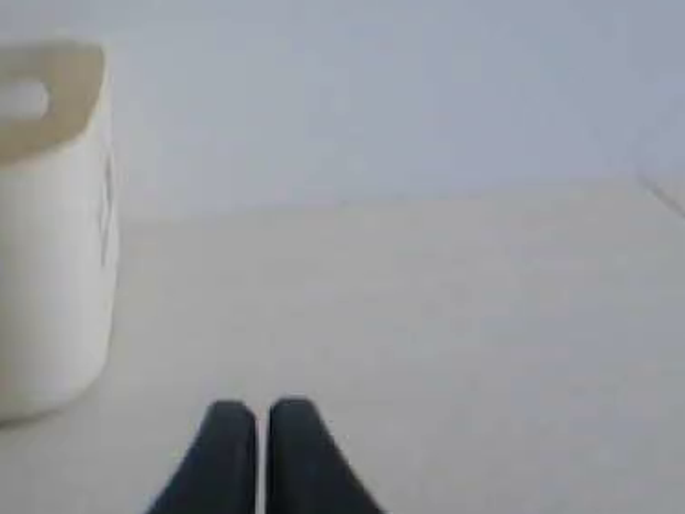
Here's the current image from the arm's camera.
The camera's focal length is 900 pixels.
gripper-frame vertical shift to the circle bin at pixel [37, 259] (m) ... down 0.102
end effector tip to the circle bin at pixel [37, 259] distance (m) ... 0.346
